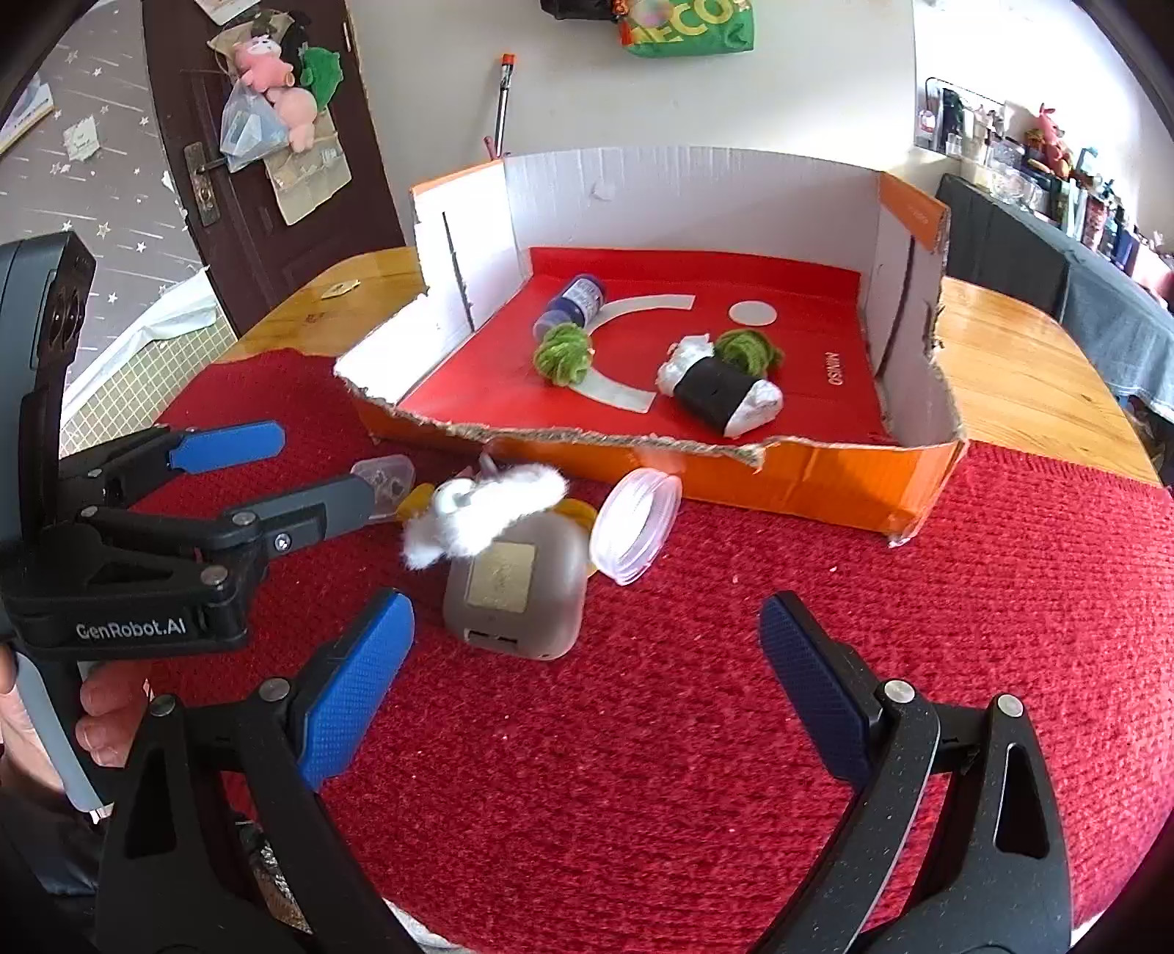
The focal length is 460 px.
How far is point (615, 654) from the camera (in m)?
0.146
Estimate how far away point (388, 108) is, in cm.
113.4
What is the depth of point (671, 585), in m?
0.160
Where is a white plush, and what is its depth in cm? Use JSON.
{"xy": [485, 518], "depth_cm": 13.8}
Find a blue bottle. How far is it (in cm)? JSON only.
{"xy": [574, 301], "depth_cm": 26.7}
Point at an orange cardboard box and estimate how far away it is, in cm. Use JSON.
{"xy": [830, 485], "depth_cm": 13.6}
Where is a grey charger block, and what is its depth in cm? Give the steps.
Pixel: (514, 588)
Endpoints: (506, 653), (527, 516)
Apparent size = sqrt((527 - 506)^2 + (653 - 516)^2) = 139 px
Physical size ≈ 4.6 cm
Distance = focal length * physical size / apparent size = 460 * 4.6 / 139 = 15.2 cm
